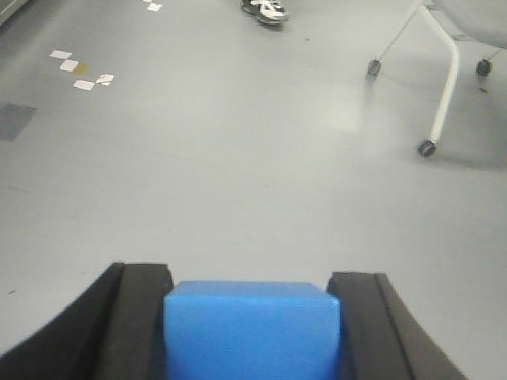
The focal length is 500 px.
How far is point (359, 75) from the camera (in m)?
1.983
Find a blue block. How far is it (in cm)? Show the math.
Pixel: (254, 346)
Opposite edges: (167, 372), (334, 375)
Apparent size = sqrt((334 - 167)**2 + (375 - 372)**2) = 167 px
True size ~ 3.3 cm
Distance from the camera = focal length * true size / apparent size = 500 * 3.3 / 167 = 9.9 cm
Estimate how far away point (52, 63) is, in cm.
184.0
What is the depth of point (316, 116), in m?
1.784
